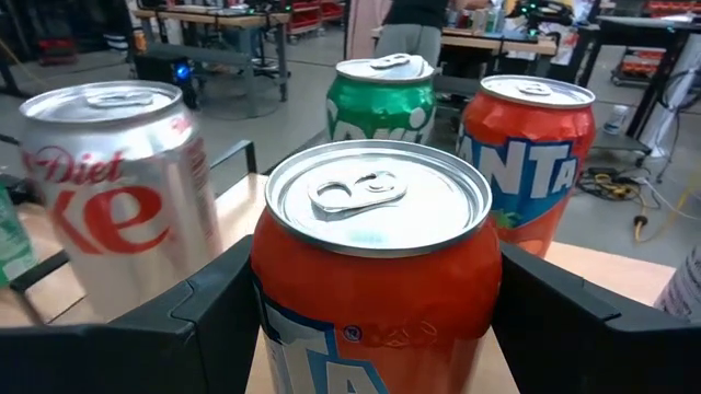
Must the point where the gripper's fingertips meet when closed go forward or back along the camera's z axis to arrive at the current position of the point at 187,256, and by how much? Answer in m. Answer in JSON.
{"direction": "forward", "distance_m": 0.049}

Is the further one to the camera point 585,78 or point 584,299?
point 585,78

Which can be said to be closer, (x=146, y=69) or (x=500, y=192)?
(x=500, y=192)

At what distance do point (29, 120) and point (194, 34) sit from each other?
3850 mm

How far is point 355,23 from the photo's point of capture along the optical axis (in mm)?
4427

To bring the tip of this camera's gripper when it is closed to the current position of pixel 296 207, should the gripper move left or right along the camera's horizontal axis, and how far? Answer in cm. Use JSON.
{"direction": "left", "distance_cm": 2.2}

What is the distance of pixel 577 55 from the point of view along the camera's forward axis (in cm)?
264.7

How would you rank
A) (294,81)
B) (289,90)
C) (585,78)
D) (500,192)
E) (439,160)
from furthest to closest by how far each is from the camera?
(294,81) > (289,90) > (585,78) > (500,192) > (439,160)

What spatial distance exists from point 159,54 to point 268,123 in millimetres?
1149

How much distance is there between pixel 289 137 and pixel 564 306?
2835mm

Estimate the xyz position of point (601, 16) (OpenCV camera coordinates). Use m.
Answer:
(1.804, -1.259, 2.513)

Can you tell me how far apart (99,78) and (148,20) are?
3.516 ft

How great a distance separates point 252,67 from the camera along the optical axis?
2.98 metres

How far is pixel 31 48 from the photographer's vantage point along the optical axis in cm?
402.5

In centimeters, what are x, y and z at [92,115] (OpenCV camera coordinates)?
(-9.2, -2.8, 12.7)

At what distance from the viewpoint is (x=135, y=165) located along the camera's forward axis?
0.13 meters

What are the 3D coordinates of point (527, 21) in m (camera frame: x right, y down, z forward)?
(1.283, -1.239, 2.540)

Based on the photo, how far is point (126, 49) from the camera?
4.74 m

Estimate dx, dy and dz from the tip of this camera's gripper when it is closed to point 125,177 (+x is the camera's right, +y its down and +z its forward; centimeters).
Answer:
(-9.1, -2.4, 1.8)

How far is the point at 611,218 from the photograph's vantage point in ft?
6.77

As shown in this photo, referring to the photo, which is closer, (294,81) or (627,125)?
(627,125)

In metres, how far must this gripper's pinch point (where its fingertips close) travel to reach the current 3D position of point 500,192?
0.10

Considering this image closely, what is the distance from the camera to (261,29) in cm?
319.2

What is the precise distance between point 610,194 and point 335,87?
270.0 centimetres

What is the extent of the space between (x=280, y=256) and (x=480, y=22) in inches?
114.84

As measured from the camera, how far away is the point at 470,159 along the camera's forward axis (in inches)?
7.39

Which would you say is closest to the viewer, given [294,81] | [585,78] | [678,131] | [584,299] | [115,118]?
[584,299]
